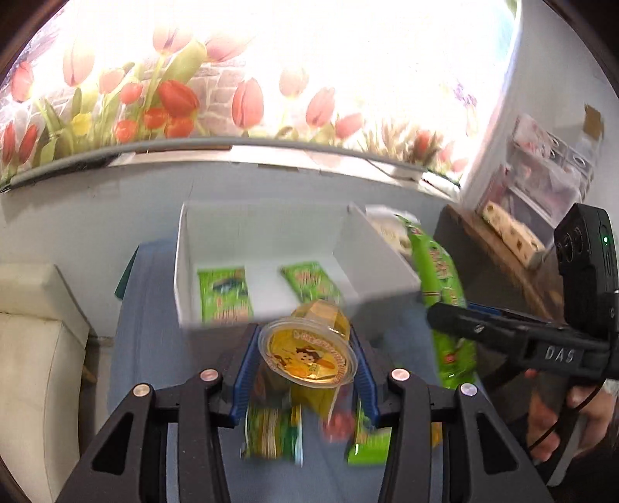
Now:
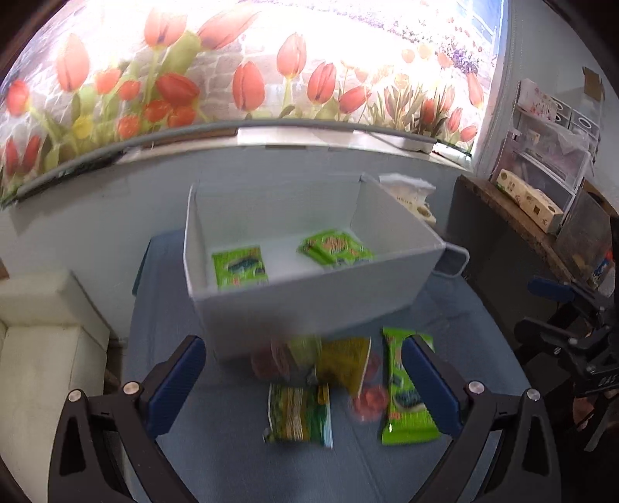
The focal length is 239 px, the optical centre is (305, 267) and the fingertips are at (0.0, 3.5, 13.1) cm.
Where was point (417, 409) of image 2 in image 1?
[382, 434]
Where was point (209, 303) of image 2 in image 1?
[194, 321]
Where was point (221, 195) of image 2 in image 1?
[211, 216]
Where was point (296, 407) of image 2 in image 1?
[271, 426]
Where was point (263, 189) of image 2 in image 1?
[253, 214]
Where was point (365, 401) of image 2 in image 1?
[334, 425]
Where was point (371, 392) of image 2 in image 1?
[340, 417]
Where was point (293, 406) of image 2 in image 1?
[268, 425]
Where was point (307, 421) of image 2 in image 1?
[280, 440]
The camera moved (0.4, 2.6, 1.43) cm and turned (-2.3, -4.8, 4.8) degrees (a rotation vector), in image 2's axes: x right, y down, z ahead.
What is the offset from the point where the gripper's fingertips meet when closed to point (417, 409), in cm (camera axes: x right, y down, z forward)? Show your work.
In image 1: (382, 434)
Lens distortion: too large to triangulate
Depth ≈ 21.0 cm
Right of the camera ≈ 12.5 cm
Down from the camera ≈ 15.9 cm
Offset = (right, down, depth) - fingertips = (12.5, 15.9, 21.0) - (0.0, 3.5, 13.1) = (12.5, 12.4, 7.9) cm
Between the fingers? no
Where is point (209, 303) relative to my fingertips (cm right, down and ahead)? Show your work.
In image 1: (194, 321)
Lens distortion: too large to triangulate
Depth ≈ 17.5 cm
Right of the camera ≈ -7.5 cm
Down from the camera ≈ 2.8 cm
Offset = (right, down, depth) - fingertips = (-7.5, 2.8, 17.5) - (0.0, 3.5, 13.1) = (-7.5, -0.7, 4.4) cm
Between the fingers? no
